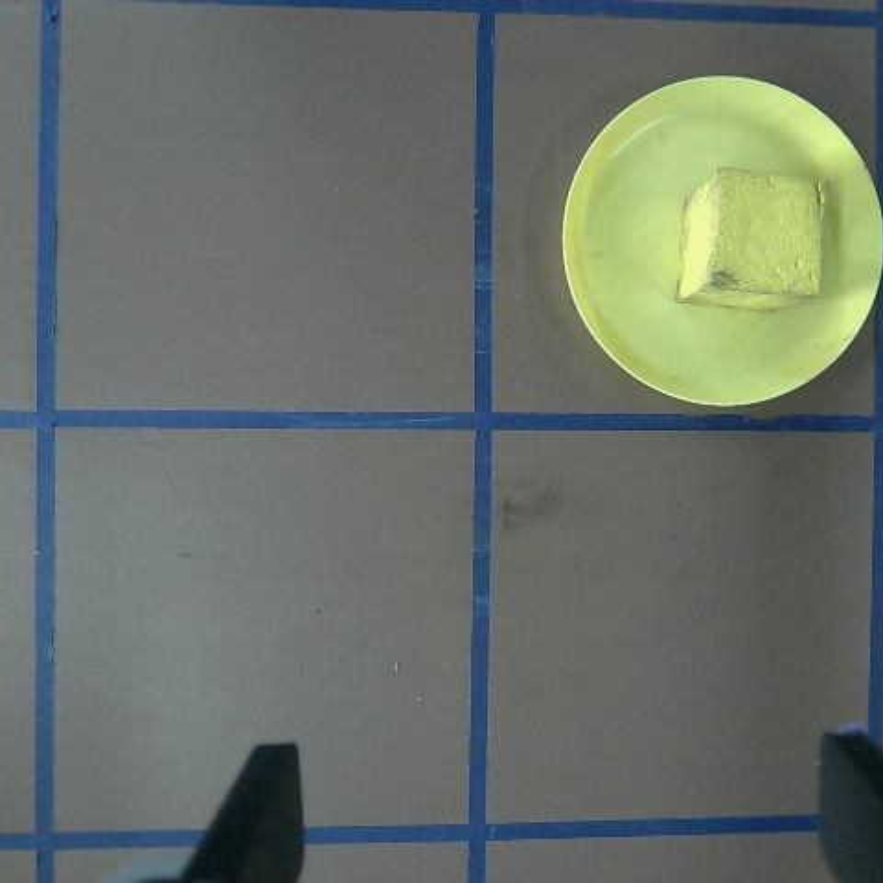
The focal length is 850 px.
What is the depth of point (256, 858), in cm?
11.8
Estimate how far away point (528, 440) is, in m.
0.490
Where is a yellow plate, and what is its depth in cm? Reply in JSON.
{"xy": [699, 354], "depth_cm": 49.2}
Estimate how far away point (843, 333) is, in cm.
48.5
